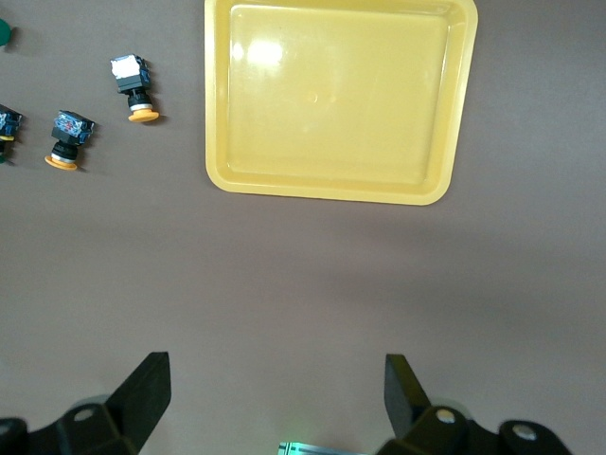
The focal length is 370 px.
**Question:** Is the yellow tray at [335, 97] still farther away than 20 cm along the line the tool tip is pointing?
**Answer:** Yes.

**Question:** As viewed from the wrist camera, by how much is the yellow tray above or below the gripper's line?
**Answer:** About 19.8 cm up.

**Question:** Would the gripper have to move left or right to meet the yellow tray?
**Answer:** Hmm, right.

